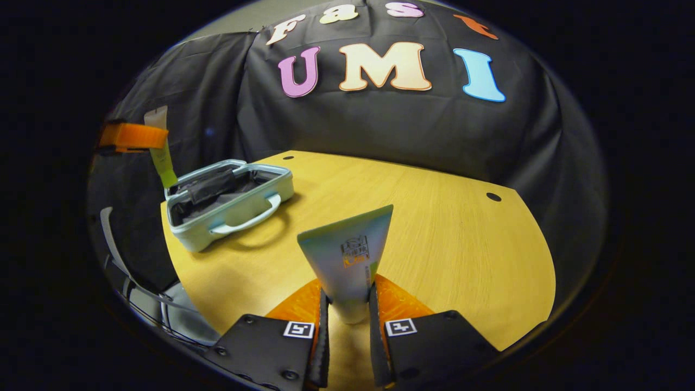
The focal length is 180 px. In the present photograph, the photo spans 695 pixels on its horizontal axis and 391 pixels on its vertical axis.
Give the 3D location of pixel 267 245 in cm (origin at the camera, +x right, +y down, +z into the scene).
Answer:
(-14.8, 9.5, 28.4)

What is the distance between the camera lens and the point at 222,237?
0.294 m

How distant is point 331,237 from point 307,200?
14.45 inches

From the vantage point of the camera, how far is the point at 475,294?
6.62 inches

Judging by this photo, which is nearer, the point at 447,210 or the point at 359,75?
the point at 447,210

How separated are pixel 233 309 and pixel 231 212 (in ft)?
0.659

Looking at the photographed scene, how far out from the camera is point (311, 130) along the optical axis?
76.6 centimetres

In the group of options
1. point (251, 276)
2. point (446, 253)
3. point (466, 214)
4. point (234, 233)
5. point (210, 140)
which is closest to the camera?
point (251, 276)

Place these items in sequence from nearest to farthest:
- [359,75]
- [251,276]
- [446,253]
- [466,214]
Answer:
[251,276]
[446,253]
[466,214]
[359,75]

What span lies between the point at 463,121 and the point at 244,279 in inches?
31.20

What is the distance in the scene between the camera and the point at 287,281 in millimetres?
217

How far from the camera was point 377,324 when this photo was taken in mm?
68

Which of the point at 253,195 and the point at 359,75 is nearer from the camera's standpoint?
the point at 253,195

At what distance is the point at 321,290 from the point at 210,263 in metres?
0.270

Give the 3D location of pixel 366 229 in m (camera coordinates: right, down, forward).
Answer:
(0.010, 0.018, 0.092)

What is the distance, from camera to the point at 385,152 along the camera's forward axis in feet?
2.236

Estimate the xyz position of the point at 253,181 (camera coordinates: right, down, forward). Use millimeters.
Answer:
(-306, -71, 501)

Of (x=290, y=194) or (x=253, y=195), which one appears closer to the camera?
(x=253, y=195)

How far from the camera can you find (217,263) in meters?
0.229

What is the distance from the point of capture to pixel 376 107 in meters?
0.587

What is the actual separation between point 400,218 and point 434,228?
7.8 centimetres

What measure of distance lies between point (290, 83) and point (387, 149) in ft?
2.045

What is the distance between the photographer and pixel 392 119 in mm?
588
